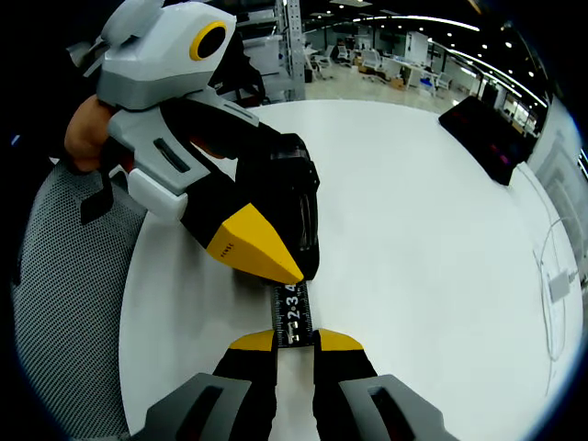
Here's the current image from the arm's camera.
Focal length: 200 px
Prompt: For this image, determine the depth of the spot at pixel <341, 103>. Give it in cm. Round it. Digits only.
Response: 36

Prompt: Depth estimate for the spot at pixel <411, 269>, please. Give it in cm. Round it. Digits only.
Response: 15

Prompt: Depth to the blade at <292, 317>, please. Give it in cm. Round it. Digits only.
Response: 11

